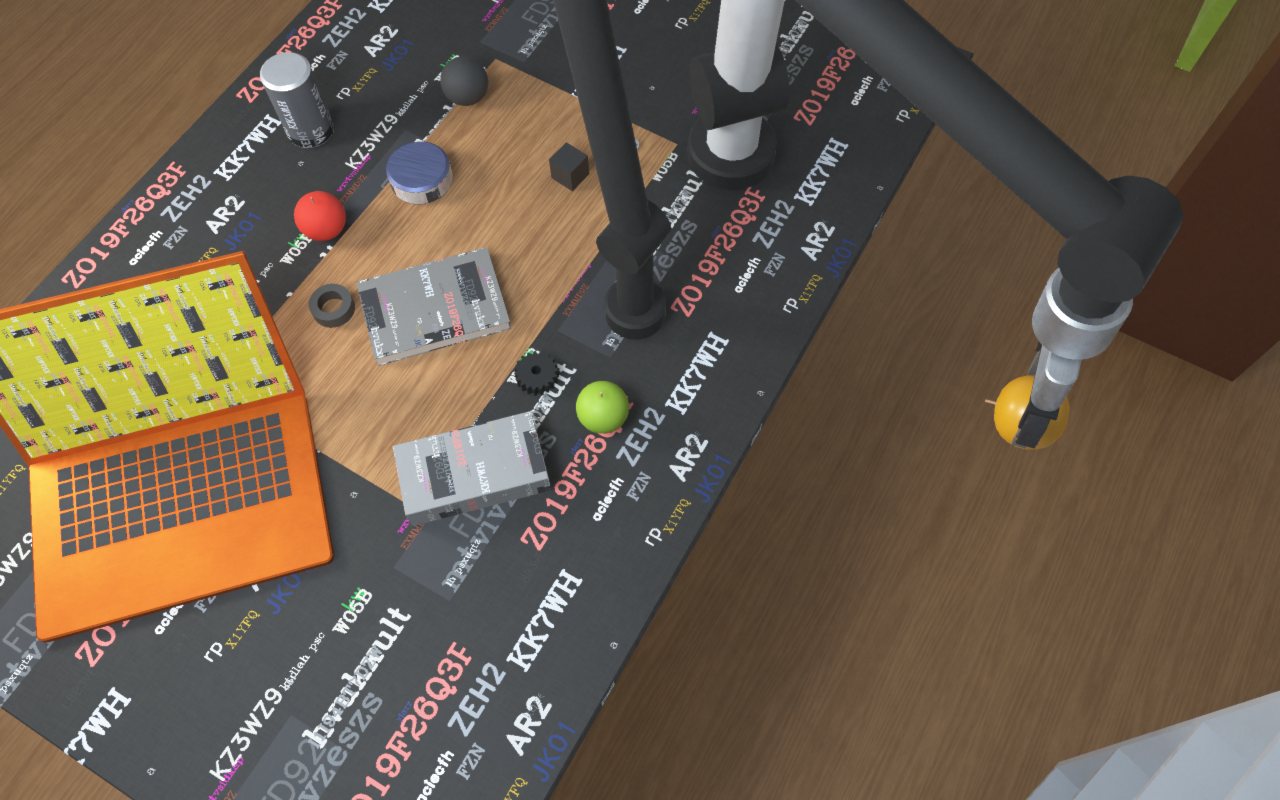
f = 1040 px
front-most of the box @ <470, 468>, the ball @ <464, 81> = The box.
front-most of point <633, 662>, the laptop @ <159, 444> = The laptop @ <159, 444>.
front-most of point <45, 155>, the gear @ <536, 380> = The gear @ <536, 380>.
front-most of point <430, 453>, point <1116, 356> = Point <430, 453>.
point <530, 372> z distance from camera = 1.28 metres.
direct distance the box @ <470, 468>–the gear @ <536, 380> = 0.14 metres.
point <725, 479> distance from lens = 1.24 metres.
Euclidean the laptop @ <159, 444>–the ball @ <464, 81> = 0.62 metres.
